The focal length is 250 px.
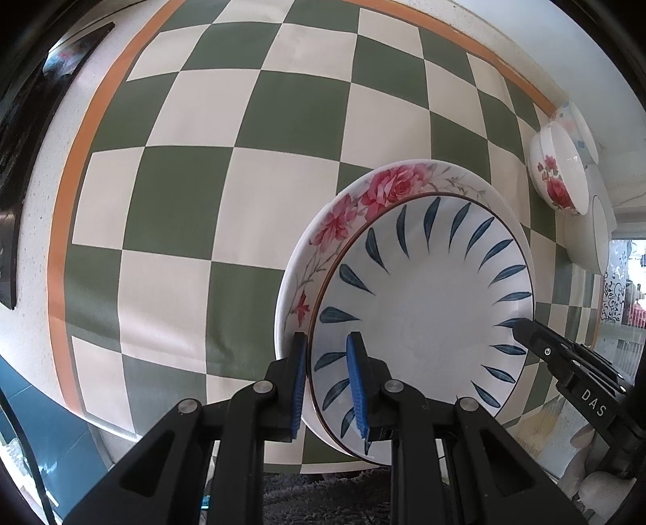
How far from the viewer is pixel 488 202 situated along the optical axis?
0.438ft

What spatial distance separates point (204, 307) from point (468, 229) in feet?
0.59

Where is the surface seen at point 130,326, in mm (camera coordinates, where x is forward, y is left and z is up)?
(136, 140, -38)

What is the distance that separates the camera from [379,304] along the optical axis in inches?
5.58

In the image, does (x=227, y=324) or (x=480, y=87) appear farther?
(x=480, y=87)

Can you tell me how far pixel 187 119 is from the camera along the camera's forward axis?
5.38 inches

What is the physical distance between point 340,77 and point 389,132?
0.209ft

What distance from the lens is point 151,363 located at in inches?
5.50

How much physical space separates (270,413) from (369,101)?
210 millimetres

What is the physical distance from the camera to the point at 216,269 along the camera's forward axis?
0.15m

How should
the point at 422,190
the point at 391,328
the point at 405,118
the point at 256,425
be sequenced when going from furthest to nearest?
the point at 405,118 > the point at 391,328 > the point at 422,190 > the point at 256,425

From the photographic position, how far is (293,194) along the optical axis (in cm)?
15.5

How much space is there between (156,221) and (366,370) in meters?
0.16

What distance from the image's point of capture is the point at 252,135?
0.15m

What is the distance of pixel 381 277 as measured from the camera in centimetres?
13.8

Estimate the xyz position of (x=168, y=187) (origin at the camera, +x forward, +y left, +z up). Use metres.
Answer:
(0.138, 0.107, 0.059)
